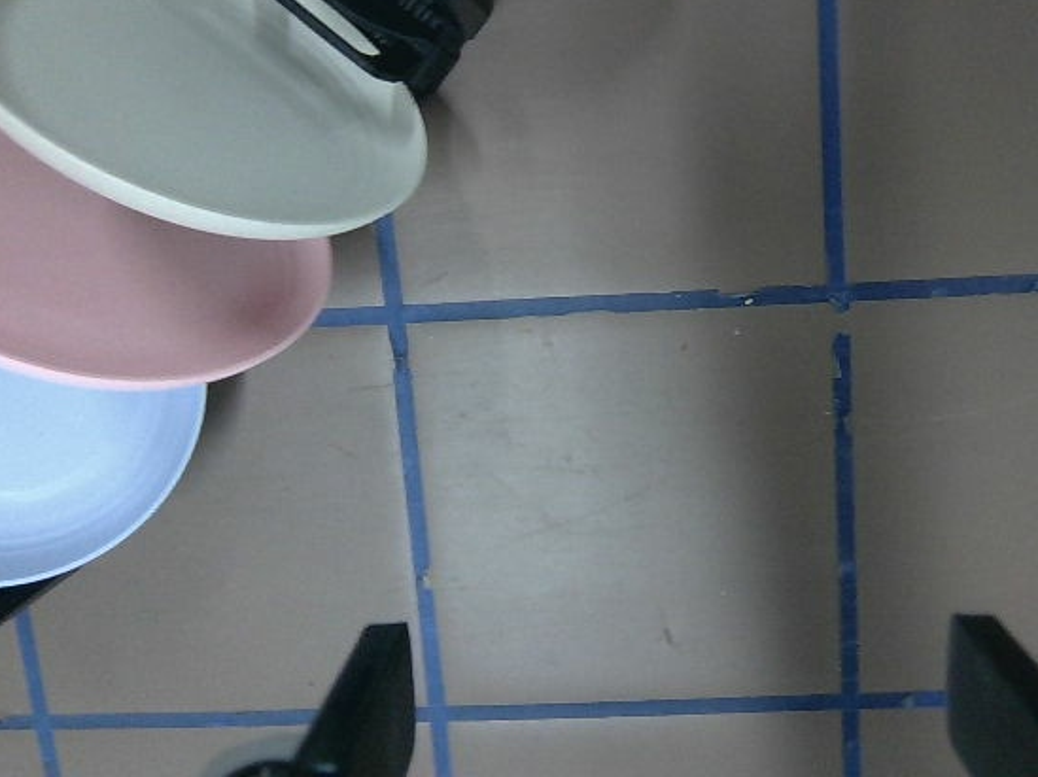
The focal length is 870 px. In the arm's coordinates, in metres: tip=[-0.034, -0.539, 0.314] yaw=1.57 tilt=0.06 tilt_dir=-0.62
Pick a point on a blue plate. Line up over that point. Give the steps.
Blue plate: pixel (89, 460)
Going straight down, the gripper lands at: (649, 338)
Gap right in the image ≈ -0.307 m
Gap up in the image ≈ -0.062 m
Image right, in the arm's axes = (cos(yaw), sin(yaw)) = (cos(1.57), sin(1.57)) = (0.001, 1.000)
Image up, in the arm's axes = (-sin(yaw), cos(yaw)) = (-1.000, 0.001)
Move = gap right × image right + gap up × image up = -0.307 × (0.001, 1.000) + (-0.062) × (-1.000, 0.001) = (0.062, -0.307) m
Goal = tip + move = (-0.034, -0.539) + (0.062, -0.307) = (0.028, -0.846) m
Length of the move = √(0.062² + (-0.307)²) = 0.313 m
Already lined up (within 0.02 m)? 0.313 ≥ 0.02, so no
